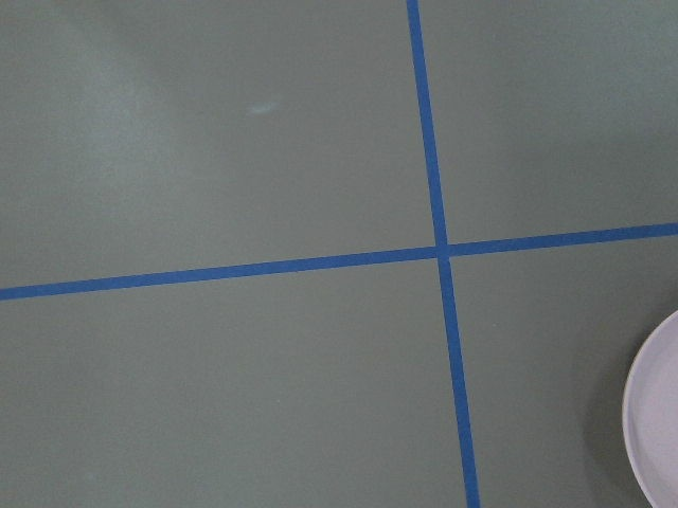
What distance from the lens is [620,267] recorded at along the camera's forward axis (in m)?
0.397

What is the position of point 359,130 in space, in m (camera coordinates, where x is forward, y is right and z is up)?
(0.426, 0.018, 0.109)

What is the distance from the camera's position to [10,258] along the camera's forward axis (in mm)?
431

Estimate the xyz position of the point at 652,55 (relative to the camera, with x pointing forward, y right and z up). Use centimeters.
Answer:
(41.8, 26.8, 17.2)

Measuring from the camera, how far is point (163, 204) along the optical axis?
1.405ft

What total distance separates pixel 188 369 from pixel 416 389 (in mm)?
189

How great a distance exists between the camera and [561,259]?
0.401 meters

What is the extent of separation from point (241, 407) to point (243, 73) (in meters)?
0.290

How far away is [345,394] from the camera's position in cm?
39.9

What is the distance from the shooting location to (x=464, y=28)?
432 millimetres

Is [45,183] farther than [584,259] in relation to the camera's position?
Yes

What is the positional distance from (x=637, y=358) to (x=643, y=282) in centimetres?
6.8

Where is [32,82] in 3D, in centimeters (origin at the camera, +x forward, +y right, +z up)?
(45.1, -28.3, 16.1)

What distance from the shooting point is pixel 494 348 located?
1.298 ft

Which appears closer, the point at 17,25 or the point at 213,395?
the point at 213,395

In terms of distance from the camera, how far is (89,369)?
1.360 ft

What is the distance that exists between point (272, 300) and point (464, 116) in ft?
0.742

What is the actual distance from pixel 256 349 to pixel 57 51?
333mm

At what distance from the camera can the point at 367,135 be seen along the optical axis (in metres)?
0.425

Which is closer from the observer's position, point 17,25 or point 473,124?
point 473,124

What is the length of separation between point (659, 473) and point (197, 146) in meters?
0.454
